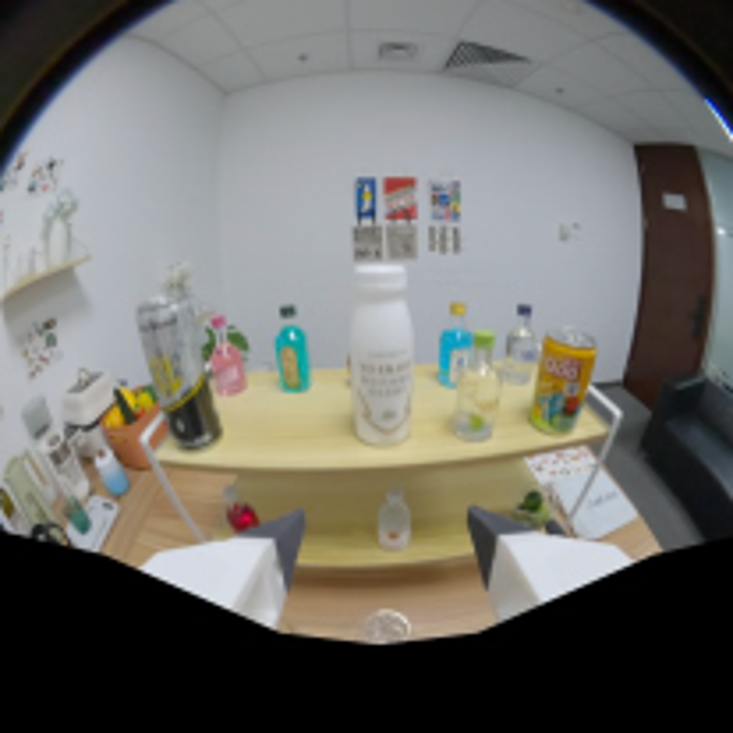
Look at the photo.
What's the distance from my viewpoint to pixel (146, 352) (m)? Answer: 0.215 meters
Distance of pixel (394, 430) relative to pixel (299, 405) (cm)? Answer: 12.7 centimeters
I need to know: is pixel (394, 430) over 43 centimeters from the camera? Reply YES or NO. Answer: NO
